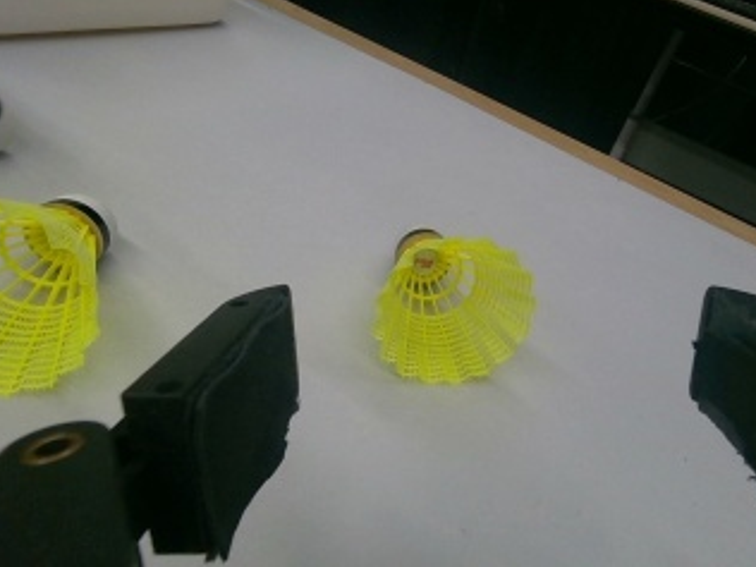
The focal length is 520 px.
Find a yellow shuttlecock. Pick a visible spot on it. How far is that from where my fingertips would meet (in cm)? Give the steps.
Where the fingertips would meet: pixel (490, 310), depth ≈ 11.2 cm
Yellow shuttlecock: pixel (22, 250), depth ≈ 19.4 cm
Ahead = object depth − fingertip depth = 19.4 − 11.2 = 8.2 cm
Right of the fingertips ≈ -16.9 cm
Down from the fingertips ≈ -1.8 cm
Straight-line distance = √(ahead² + right² + down²) = √(8.2² + (-16.9)² + (-1.8)²) = 18.9 cm
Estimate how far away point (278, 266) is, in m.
0.238
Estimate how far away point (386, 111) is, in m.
0.409
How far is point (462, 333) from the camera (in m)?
0.225
